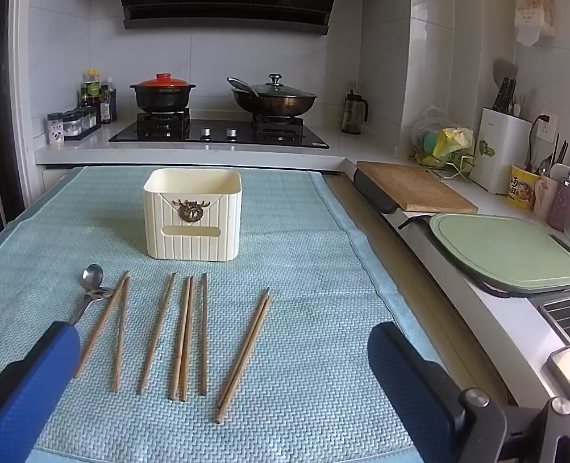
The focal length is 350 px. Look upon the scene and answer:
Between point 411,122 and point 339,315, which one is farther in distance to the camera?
point 411,122

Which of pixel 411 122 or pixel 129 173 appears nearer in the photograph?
pixel 129 173

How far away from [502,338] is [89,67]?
1.733 metres

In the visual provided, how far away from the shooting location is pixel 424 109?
3.727ft

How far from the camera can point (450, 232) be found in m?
0.620

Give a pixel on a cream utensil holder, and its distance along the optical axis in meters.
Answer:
(192, 213), 0.542 meters

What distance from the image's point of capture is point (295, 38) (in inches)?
55.62

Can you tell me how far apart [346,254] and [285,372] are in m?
0.320

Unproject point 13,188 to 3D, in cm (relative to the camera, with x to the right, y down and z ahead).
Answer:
(-88.9, -13.8, 89.4)

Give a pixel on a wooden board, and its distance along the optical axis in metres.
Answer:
(416, 188), 0.817 metres

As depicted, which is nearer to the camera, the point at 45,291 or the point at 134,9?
the point at 45,291

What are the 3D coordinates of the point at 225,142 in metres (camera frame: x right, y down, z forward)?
(-0.192, -0.292, 1.115)

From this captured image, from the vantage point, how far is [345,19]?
1.398 meters

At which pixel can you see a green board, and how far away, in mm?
(507, 250), 582 mm

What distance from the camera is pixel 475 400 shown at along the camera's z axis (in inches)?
2.87

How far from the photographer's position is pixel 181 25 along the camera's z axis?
1.254m

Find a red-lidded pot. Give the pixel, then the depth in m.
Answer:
(163, 94), 1.137 m

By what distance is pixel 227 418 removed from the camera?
322mm

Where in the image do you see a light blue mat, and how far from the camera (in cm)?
(313, 338), 45.4 cm

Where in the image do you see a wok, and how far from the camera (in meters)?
(274, 100), 1.152 meters

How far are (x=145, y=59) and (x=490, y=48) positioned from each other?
140.5 cm

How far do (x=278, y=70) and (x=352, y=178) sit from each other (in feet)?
2.484

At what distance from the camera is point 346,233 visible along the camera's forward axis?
739mm
